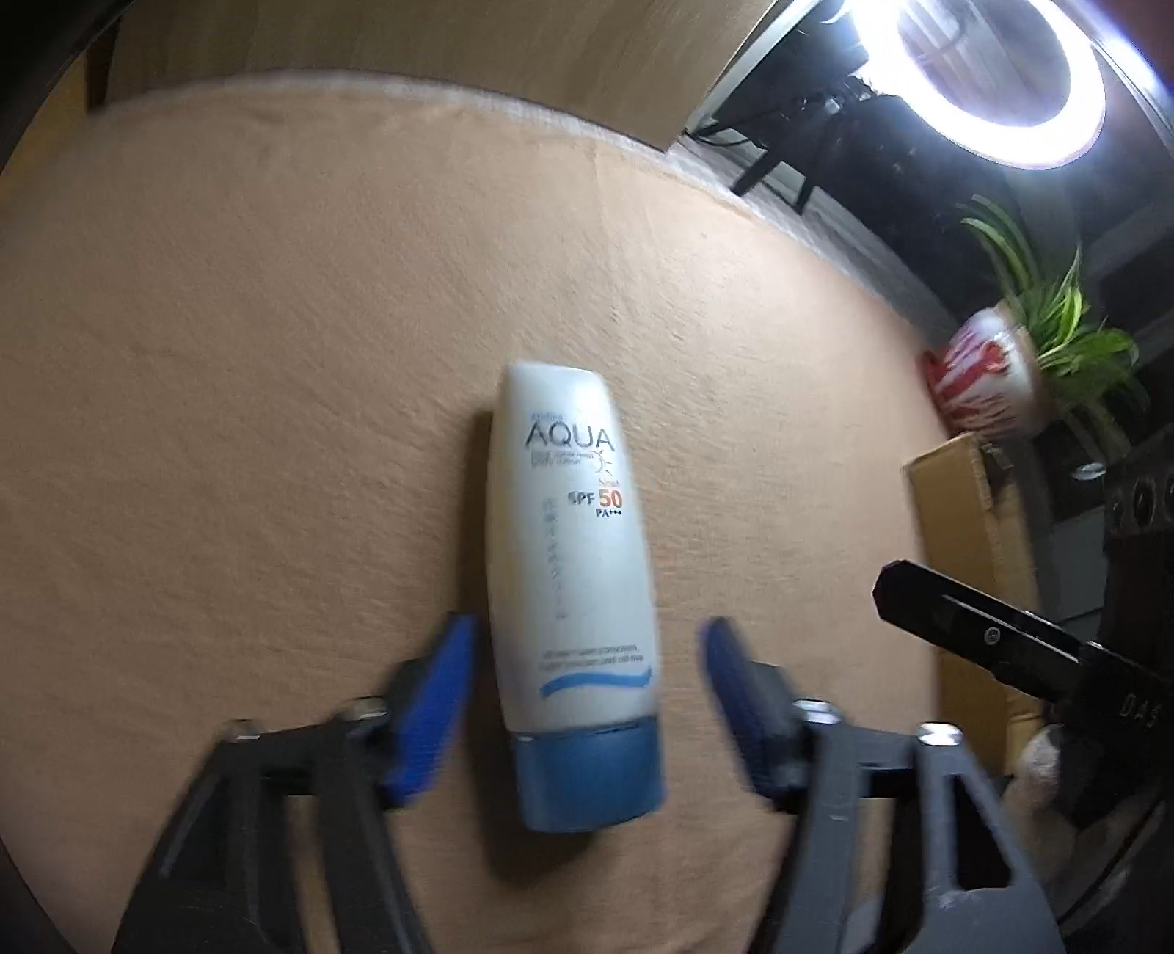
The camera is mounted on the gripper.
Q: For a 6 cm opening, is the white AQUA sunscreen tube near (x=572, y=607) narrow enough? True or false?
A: True.
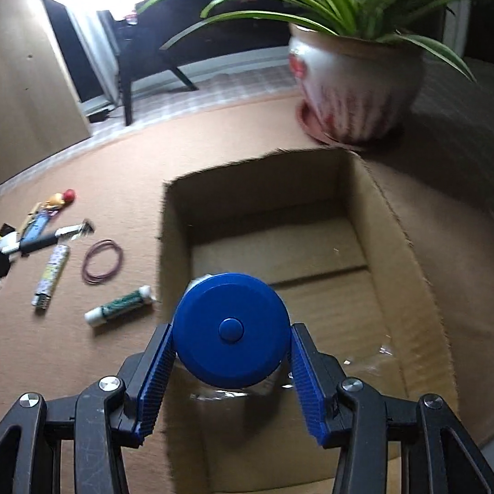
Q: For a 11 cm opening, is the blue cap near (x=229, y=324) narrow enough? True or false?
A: True.
